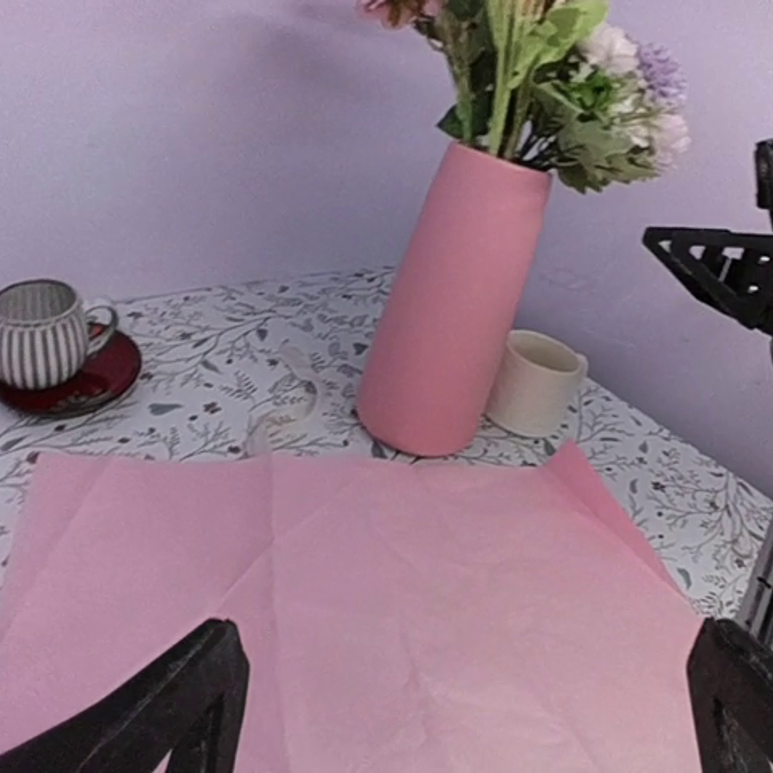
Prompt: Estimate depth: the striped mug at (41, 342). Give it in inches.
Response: 13.9 inches.

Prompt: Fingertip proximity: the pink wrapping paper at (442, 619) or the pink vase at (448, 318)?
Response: The pink wrapping paper.

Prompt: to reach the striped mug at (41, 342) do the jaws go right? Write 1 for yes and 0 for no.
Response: 0

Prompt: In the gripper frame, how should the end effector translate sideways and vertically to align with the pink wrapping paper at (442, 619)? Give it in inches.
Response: Left by 0.7 inches, then down by 8.5 inches.

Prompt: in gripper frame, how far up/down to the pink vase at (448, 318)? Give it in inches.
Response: Down by 2.2 inches.

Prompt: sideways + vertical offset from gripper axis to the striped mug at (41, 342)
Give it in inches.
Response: Left by 13.7 inches, then down by 1.5 inches.

